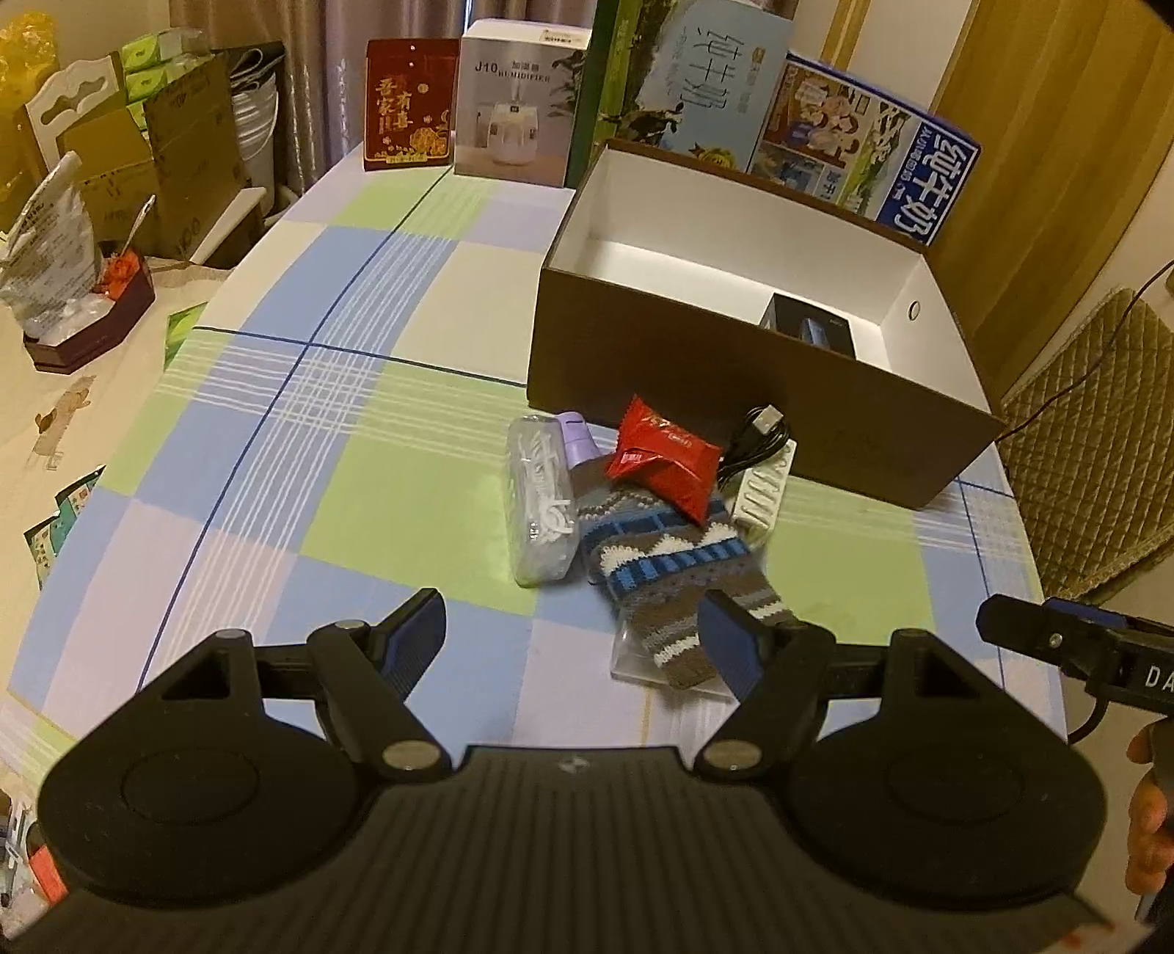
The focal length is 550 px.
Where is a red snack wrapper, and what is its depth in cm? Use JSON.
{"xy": [660, 459], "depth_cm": 29.3}
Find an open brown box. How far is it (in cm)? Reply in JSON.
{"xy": [733, 412], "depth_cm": 35.9}
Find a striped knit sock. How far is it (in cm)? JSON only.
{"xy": [663, 580], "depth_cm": 27.3}
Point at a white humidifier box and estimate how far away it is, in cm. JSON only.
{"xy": [513, 111], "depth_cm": 51.3}
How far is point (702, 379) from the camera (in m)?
0.342
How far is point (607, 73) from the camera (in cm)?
46.7
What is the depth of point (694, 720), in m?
0.282
